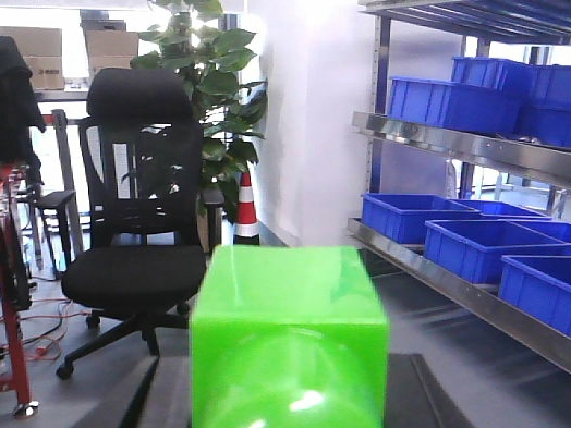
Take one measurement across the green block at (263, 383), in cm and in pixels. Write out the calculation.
Physical span ≈ 3.0 cm
Endpoints: (192, 383), (386, 383)
Span in pixels = 386 - 192 = 194 px
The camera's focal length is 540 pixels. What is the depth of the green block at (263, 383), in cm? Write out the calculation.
Distance from the camera = focal length * physical span / span in pixels = 540 * 3.0 / 194 = 8.4 cm
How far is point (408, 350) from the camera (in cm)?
214.1
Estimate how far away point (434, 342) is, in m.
2.197
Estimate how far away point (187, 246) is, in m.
2.155
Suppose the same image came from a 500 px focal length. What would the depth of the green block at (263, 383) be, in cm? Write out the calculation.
Distance from the camera = focal length * physical span / span in pixels = 500 * 3.0 / 194 = 7.7 cm
